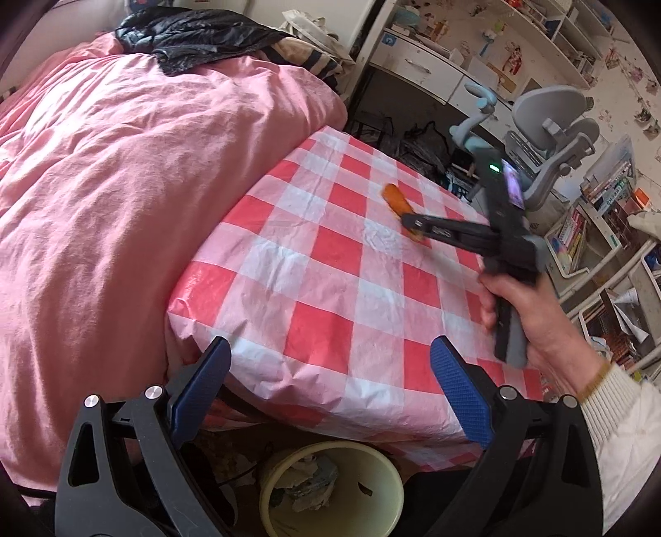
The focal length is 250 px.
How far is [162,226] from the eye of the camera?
0.184 m

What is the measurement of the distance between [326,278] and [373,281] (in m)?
0.056

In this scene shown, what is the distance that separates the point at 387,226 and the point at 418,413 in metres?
0.246

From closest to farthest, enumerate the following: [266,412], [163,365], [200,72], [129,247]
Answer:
1. [129,247]
2. [163,365]
3. [266,412]
4. [200,72]

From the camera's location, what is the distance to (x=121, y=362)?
0.130 meters

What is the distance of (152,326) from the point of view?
0.162 m

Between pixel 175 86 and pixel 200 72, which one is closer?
pixel 175 86

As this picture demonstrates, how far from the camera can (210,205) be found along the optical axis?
23.5cm

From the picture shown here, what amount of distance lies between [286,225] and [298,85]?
0.427m

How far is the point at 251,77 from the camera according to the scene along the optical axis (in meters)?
0.433

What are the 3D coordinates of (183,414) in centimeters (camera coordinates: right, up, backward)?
(-4.7, -4.7, -6.3)

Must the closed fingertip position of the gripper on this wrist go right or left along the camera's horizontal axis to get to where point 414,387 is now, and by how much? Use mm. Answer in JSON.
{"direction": "right", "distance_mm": 79}

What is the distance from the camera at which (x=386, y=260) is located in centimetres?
30.3

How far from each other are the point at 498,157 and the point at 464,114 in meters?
1.119

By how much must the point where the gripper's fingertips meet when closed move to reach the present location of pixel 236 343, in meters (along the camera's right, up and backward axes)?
(-0.069, -0.022, -0.047)

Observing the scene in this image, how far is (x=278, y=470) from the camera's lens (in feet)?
0.833

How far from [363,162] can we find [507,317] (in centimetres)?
36.6

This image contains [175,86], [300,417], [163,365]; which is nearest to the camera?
[163,365]

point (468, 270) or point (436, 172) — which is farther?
point (436, 172)

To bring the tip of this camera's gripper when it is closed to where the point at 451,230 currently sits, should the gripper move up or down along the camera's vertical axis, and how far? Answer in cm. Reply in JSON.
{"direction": "up", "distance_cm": 6.9}

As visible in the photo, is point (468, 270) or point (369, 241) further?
point (468, 270)

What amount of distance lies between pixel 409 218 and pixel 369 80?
1.541 m

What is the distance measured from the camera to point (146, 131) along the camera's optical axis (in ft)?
0.706

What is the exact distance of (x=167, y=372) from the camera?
0.191m

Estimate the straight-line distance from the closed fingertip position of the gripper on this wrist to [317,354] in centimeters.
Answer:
7.4

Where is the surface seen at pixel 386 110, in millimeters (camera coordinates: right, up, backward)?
(384, 1060, -1438)

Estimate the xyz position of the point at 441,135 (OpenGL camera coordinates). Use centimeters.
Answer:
(75.6, 89.8, -142.8)
